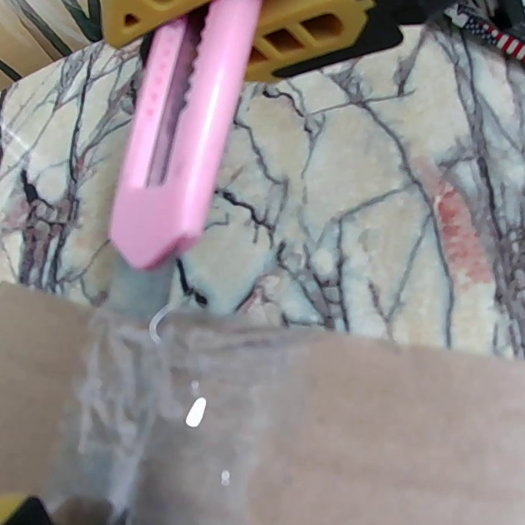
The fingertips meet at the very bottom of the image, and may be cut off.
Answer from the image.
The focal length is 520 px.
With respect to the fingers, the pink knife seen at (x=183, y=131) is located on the left.
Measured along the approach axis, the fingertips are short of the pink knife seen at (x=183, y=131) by 0.044m.
